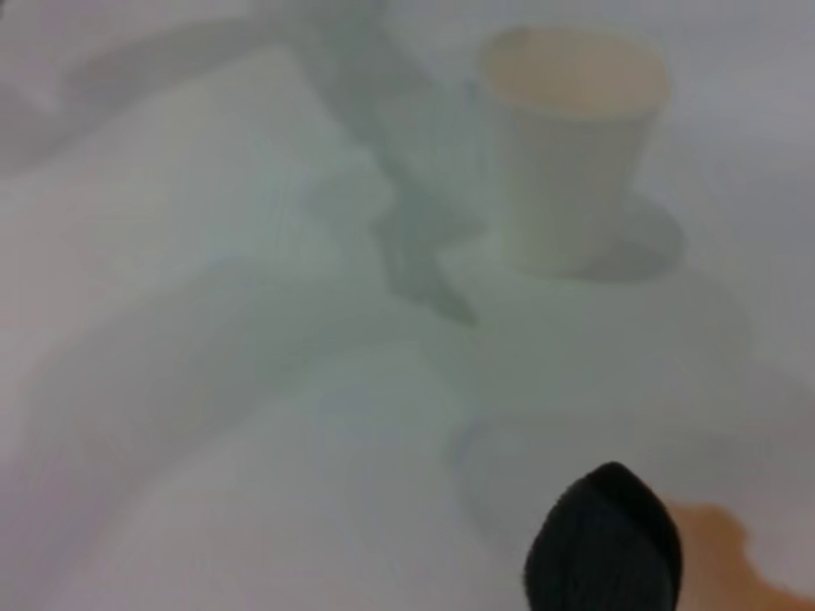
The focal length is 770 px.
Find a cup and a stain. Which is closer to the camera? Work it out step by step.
Cup: pixel (573, 145), depth ≈ 28.6 cm
Stain: pixel (720, 549), depth ≈ 24.7 cm
Compare the depths: 24.7 < 28.6
Answer: stain
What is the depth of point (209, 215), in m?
0.36
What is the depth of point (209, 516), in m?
0.25
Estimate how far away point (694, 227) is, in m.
0.36
